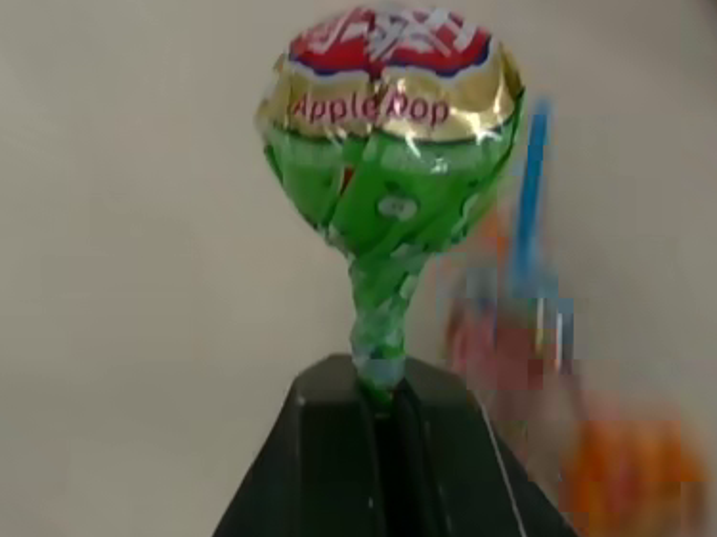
The spot at (603, 474) farther than the spot at (287, 113) by? Reply in plain English. The gap is 6.0 centimetres.
The spot at (685, 0) farther than the spot at (356, 50) by? Reply in plain English. The gap is 15.5 centimetres.
Give the depth of the spot at (417, 94) relative to the camera. Reply in plain English. Looks like 8.0 centimetres.
How much distance separates the camera from the spot at (299, 81)? Reply in plain English. The depth is 8.3 centimetres.
Checking: how far is the spot at (534, 486) from my camera right now? Reply in plain English. Roughly 7.0 centimetres from the viewpoint.
